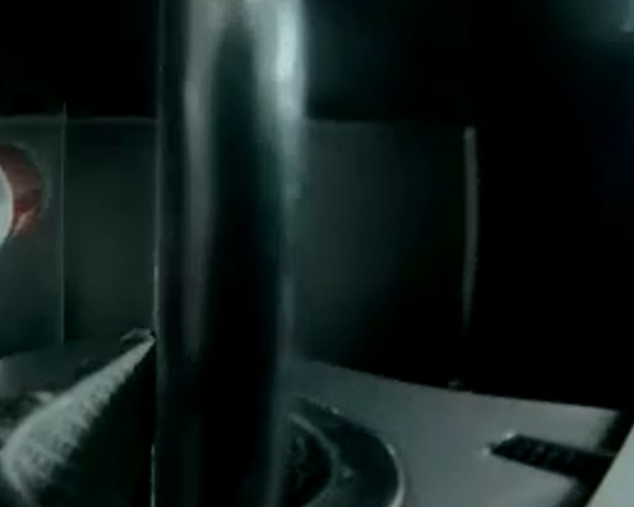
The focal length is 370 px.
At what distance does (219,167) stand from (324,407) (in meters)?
0.056

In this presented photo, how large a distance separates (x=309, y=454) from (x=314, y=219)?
11.98 inches

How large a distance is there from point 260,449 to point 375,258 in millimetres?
343

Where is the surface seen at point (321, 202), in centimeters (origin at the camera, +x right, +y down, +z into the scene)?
(0.6, -4.9, 37.4)

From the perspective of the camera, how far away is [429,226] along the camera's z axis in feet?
1.398

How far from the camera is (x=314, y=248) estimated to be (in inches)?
14.95

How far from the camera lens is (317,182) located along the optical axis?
368 mm

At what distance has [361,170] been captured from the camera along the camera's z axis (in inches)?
15.08

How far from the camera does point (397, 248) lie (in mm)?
416

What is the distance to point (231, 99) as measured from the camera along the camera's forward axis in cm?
5.6

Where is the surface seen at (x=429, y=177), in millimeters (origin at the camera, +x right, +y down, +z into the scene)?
(122, -76, 415)

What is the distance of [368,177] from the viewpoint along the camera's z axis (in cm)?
38.8

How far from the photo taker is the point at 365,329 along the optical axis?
42.0 centimetres

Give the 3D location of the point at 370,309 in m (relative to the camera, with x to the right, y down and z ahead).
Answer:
(0.056, 0.058, 0.418)

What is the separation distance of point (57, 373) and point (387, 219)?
36.2 cm

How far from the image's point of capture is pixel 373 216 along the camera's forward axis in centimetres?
39.8

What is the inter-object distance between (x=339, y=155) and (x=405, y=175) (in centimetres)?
7.8
